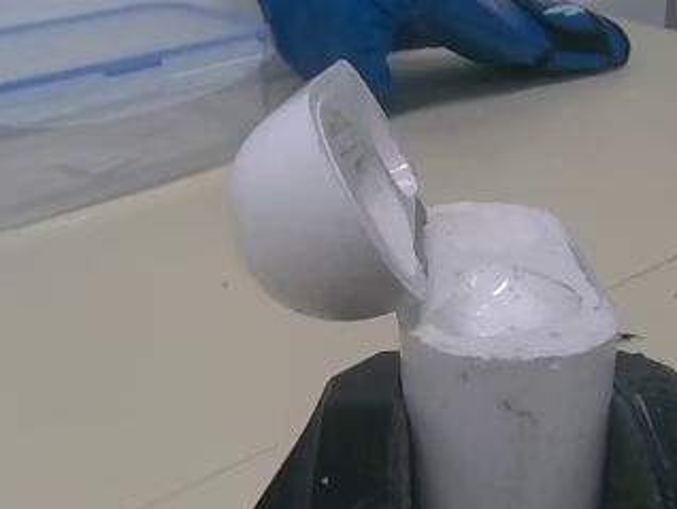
Prompt: Is the white plastic earbud case near (503, 412) at less than 5 centimetres from the camera? Yes or no?
Response: no

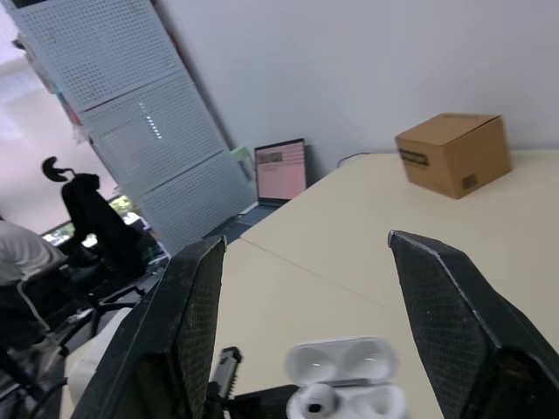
Prompt: Is pixel (144, 329) at less than 3 centimetres from the camera? Yes or no?
Response: no

